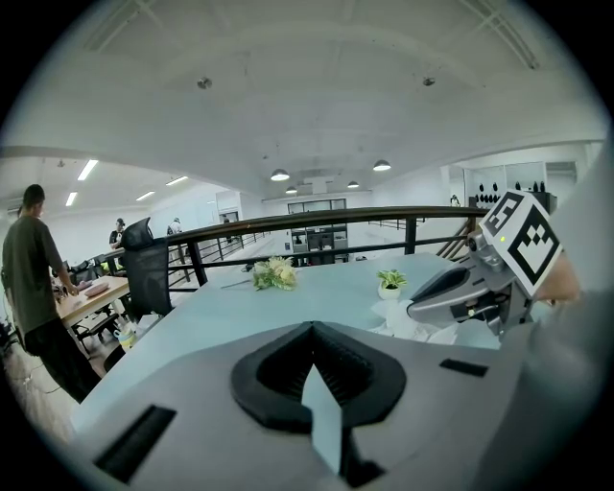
Going straight from the surface at (255,222) to the surface at (323,199) covers 22.0 ft.
Ranking the surface at (200,151) and the surface at (232,317) by depth, the farther comes out as the surface at (200,151).
Relative to the camera, the surface at (416,177) sits at a depth of 12.4 ft.
The range from the camera to the surface at (255,222) is 2.5 ft.
From where the picture was taken, the surface at (422,236) is about 7.4 ft away.
The depth of the surface at (323,199) is 22.9 ft.
The depth at the surface at (245,294) is 1.6 ft.
